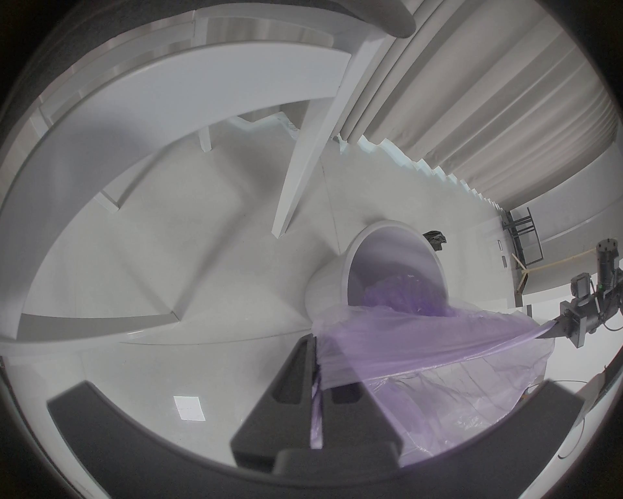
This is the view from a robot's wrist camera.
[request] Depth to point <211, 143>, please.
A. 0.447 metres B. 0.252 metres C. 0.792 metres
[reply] A.
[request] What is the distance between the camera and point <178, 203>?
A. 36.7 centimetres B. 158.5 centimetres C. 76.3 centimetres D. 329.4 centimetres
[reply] A.
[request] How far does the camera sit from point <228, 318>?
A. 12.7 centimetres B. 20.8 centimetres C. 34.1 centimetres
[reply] C.
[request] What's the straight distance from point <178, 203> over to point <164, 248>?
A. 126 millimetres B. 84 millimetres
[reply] A.
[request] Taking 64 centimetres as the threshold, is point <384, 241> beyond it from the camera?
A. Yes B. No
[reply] B.
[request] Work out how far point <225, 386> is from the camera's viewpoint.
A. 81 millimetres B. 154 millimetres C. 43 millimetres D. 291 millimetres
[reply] D.
